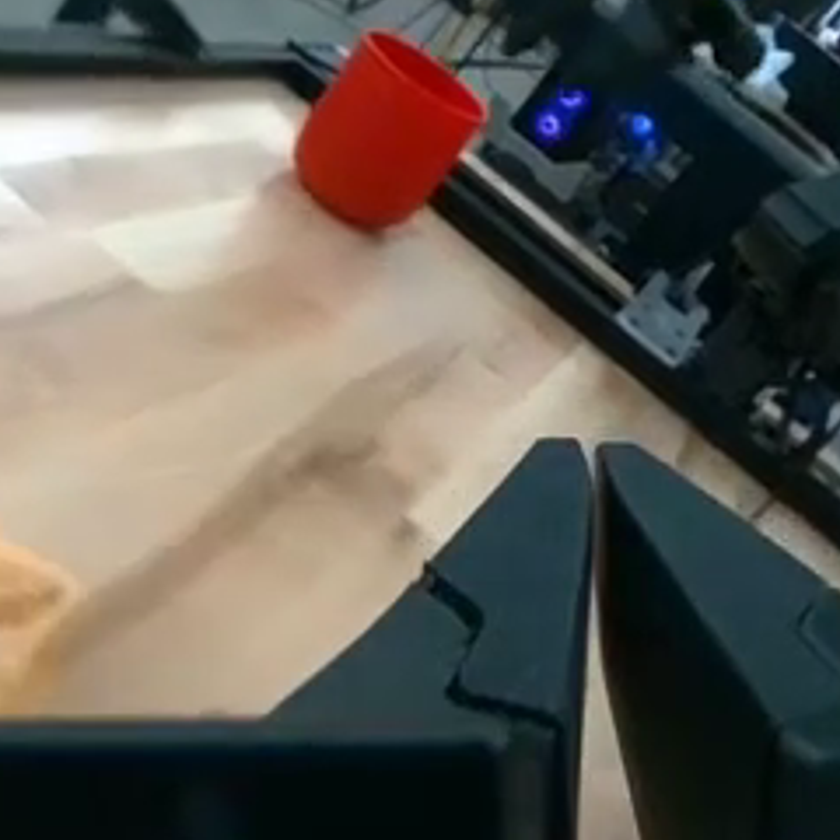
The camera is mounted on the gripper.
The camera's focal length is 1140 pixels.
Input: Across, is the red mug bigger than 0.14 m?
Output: no
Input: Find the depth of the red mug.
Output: 0.622 m
